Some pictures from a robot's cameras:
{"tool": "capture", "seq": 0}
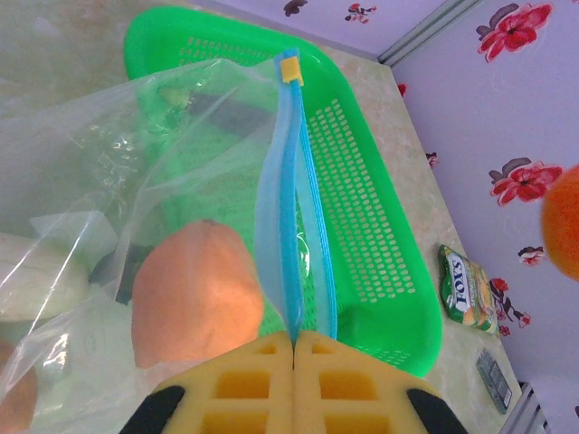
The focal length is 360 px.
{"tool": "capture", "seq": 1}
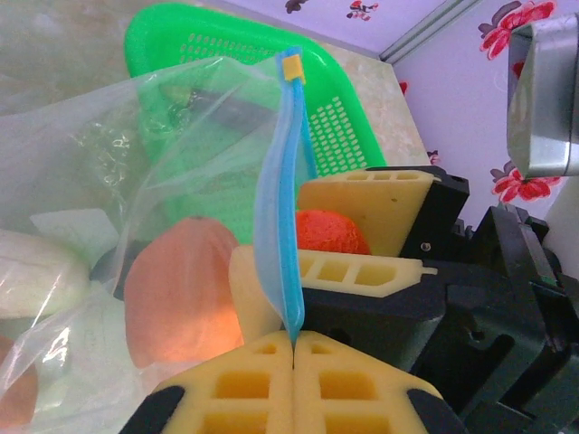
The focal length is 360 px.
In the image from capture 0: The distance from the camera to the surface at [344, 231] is 44.2 centimetres.
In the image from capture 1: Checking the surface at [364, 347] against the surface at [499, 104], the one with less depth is the surface at [364, 347].
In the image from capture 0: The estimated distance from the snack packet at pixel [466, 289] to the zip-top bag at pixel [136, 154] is 56.0 centimetres.
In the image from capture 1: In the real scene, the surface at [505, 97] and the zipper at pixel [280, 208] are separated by 73.3 centimetres, point to point.
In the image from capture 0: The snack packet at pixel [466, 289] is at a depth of 60.4 centimetres.
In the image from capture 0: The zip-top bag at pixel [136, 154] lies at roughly 28.8 centimetres from the camera.
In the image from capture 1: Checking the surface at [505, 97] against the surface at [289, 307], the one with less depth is the surface at [289, 307].
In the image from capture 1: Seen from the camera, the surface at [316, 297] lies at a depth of 8.7 centimetres.
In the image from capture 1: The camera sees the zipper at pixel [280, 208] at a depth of 9.4 centimetres.
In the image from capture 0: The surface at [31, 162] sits 27.1 centimetres from the camera.
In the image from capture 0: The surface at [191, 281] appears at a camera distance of 17.3 centimetres.
